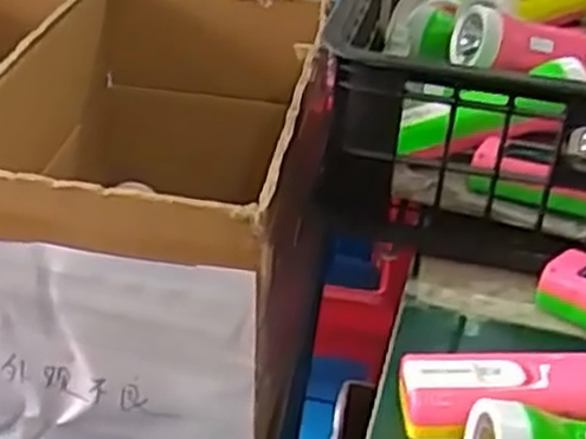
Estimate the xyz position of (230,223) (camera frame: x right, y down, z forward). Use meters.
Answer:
(-0.034, 0.002, 0.499)

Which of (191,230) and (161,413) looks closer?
(191,230)

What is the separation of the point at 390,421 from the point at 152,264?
0.517 feet

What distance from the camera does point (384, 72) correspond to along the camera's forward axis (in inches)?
21.95

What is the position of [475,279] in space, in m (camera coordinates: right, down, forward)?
(0.114, 0.038, 0.595)

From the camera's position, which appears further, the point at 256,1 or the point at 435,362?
the point at 256,1

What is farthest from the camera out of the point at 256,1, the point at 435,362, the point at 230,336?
the point at 256,1

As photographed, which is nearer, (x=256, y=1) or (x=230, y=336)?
(x=230, y=336)

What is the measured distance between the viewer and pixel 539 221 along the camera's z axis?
0.615 metres

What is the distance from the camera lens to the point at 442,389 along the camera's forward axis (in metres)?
0.469

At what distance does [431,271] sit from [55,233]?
24.1 cm

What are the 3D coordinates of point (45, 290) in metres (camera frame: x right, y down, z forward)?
(-0.150, 0.043, 0.546)

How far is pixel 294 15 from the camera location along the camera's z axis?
2.561ft

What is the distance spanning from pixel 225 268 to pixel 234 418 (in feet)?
0.368

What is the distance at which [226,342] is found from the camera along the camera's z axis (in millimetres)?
545

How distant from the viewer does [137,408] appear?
58.2cm

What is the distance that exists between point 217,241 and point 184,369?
0.327ft

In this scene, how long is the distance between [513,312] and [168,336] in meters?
0.209

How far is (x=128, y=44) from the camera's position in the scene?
83.1 centimetres

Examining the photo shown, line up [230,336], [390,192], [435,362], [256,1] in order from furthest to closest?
1. [256,1]
2. [390,192]
3. [230,336]
4. [435,362]

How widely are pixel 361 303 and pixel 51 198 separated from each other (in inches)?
36.99

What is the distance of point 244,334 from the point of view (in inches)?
21.24

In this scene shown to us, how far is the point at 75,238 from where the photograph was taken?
20.54 inches
